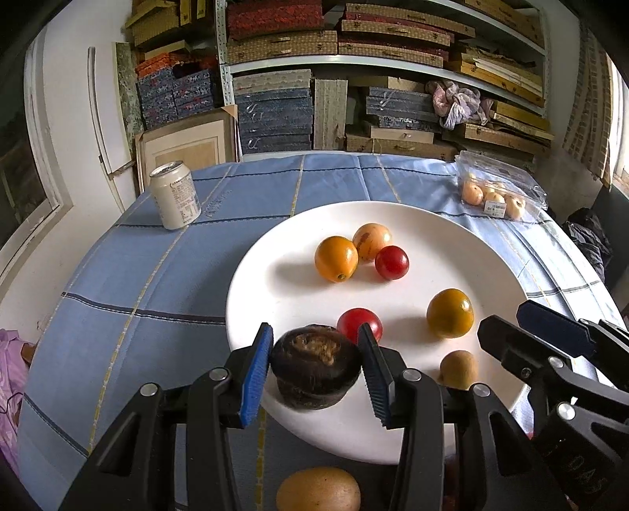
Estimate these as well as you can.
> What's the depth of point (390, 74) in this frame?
about 91.0 centimetres
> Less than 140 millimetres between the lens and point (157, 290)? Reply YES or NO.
NO
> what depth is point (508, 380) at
about 11.5 centimetres
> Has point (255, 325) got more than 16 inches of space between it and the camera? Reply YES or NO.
NO
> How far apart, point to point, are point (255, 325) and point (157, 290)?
about 14.2 centimetres
